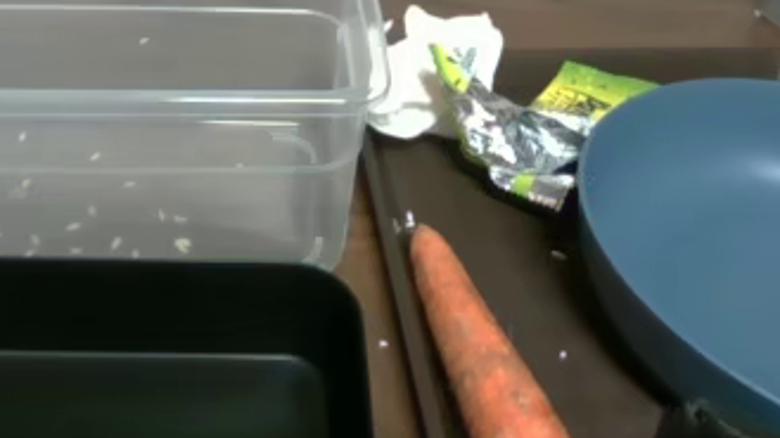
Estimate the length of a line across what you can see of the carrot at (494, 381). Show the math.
Physical span ≈ 2.6 cm
Endpoints: (458, 400), (526, 366)
Span in the image = sqrt((526 - 458)^2 + (400 - 366)^2) = 76 px
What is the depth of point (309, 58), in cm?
37.3
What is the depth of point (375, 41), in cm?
28.1
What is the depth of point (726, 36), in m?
0.497
